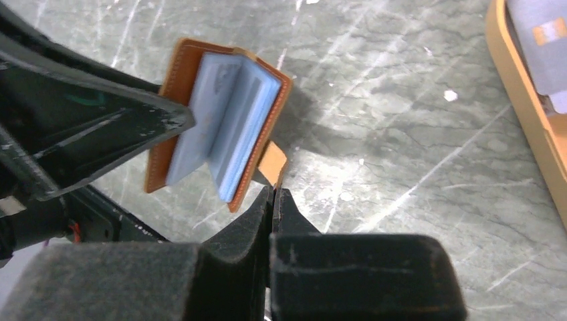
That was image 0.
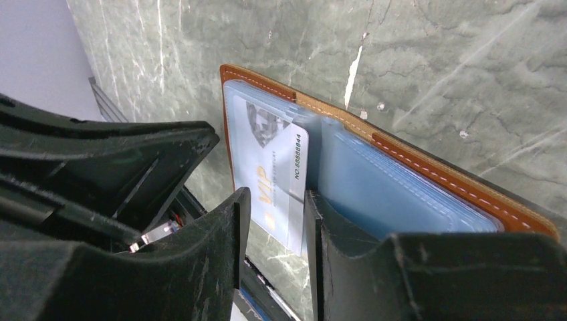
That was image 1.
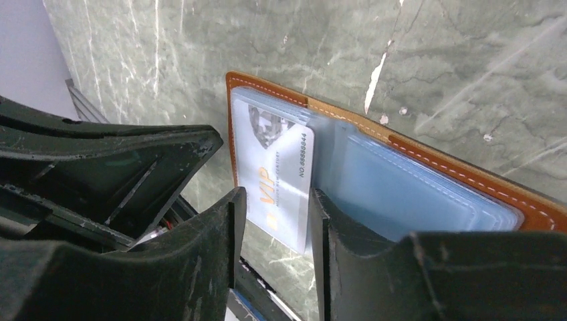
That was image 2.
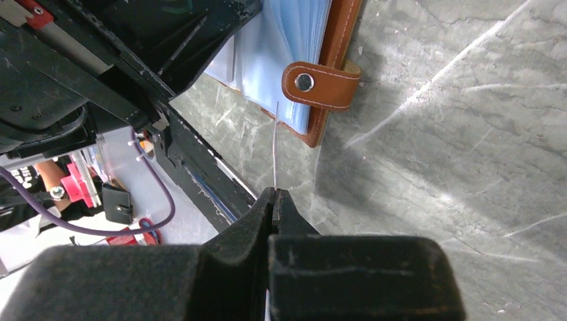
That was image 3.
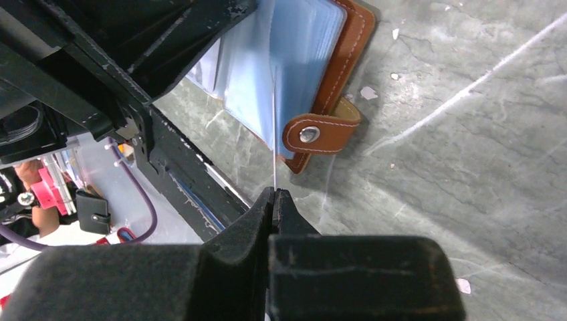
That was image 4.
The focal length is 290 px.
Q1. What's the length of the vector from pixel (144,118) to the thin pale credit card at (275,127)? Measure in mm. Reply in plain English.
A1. Somewhere around 217 mm.

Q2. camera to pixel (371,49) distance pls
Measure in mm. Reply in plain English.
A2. Its depth is about 133 mm.

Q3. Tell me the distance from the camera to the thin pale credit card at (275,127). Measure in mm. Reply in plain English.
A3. 175 mm.

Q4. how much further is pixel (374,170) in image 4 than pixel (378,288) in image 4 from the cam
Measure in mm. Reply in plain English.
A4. About 124 mm further away.

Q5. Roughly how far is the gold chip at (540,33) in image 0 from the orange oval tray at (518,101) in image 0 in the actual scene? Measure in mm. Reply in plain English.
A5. I get 31 mm.

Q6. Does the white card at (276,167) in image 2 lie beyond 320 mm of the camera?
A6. No

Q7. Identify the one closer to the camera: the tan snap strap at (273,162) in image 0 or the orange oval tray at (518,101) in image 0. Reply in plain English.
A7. Looks like the orange oval tray.

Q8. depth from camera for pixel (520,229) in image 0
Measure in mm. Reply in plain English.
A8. It's about 171 mm away.

